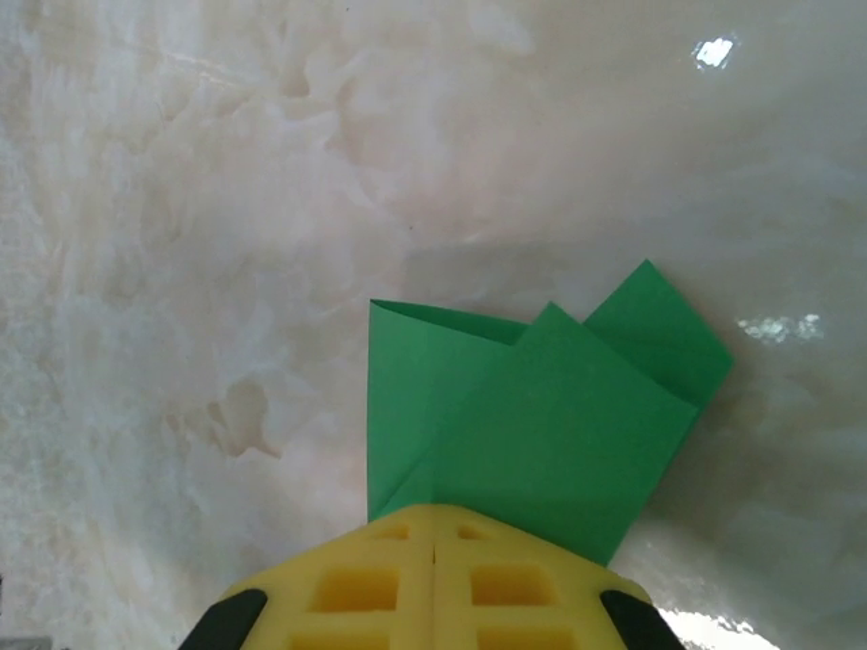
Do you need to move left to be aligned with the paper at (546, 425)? No
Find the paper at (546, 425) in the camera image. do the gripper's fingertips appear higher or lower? Lower
